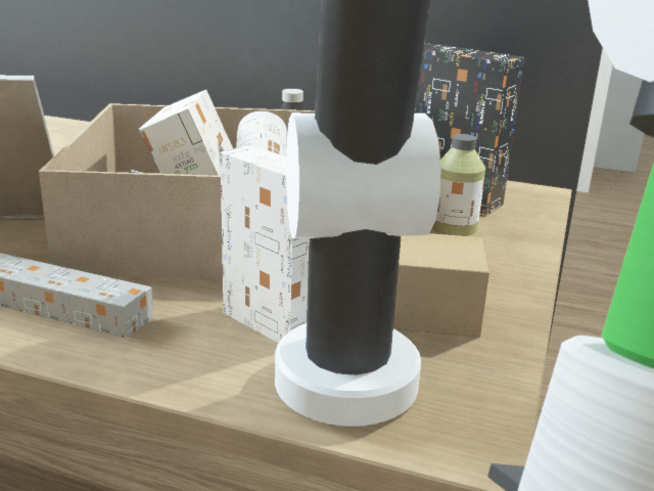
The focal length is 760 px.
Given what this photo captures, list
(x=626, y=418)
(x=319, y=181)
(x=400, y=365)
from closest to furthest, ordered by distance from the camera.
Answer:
(x=626, y=418), (x=319, y=181), (x=400, y=365)

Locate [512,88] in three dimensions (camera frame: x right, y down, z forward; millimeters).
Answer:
(247, -209, 1010)

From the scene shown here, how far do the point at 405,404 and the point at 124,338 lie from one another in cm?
28.1

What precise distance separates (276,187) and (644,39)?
460mm

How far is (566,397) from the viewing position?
0.23m

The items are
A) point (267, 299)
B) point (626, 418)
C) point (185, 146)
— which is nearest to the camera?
point (626, 418)

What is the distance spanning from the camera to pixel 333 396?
60.0 cm

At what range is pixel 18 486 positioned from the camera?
1562 millimetres

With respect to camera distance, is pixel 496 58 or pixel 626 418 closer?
pixel 626 418

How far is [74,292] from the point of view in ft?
2.41

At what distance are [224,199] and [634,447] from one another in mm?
555

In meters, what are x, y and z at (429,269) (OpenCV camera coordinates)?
(0.099, 0.023, 0.730)

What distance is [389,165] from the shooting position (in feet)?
1.79

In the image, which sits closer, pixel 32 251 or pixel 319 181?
pixel 319 181

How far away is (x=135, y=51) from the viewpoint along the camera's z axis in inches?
60.93

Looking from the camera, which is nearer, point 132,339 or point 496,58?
point 132,339

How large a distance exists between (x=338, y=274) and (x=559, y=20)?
2.855 ft

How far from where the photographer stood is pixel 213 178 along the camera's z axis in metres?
0.80

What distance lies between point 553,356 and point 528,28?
1.10 metres

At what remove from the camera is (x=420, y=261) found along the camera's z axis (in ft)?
2.43

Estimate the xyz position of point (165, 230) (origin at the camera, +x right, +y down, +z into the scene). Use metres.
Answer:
(-0.176, -0.016, 0.825)

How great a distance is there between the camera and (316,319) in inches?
24.31
